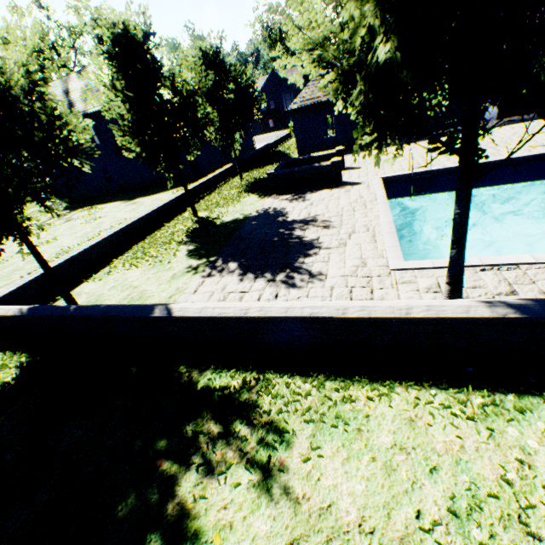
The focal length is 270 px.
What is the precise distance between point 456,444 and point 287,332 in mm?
2415

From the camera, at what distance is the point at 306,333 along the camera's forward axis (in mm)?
4262

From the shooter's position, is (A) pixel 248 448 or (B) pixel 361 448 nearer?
(B) pixel 361 448

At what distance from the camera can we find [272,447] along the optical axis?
10.8 ft

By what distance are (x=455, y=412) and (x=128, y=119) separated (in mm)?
12429

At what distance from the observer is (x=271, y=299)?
595cm

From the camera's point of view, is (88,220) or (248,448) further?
(88,220)

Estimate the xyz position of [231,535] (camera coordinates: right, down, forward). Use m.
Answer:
(-0.41, 2.58, 2.68)

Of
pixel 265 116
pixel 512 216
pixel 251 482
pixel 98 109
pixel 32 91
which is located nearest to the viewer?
pixel 251 482

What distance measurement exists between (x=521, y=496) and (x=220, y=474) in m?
2.95

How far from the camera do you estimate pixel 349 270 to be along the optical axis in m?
6.27

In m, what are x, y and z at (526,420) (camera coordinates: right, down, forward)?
(2.75, 1.60, 2.95)

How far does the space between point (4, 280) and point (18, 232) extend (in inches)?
278

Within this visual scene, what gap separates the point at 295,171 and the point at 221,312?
10256mm

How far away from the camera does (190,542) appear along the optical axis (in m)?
2.70

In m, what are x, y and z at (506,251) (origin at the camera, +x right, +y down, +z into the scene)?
(8.05, -0.72, 9.38)

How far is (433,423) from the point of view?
314 cm

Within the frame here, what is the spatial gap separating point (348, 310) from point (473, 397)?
1.76m

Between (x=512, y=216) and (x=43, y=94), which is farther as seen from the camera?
(x=512, y=216)

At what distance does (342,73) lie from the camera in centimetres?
324

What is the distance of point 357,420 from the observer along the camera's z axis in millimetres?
3359

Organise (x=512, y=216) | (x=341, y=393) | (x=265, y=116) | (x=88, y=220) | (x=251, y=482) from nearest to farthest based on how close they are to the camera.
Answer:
(x=251, y=482), (x=341, y=393), (x=512, y=216), (x=88, y=220), (x=265, y=116)

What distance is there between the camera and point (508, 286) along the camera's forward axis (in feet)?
15.5
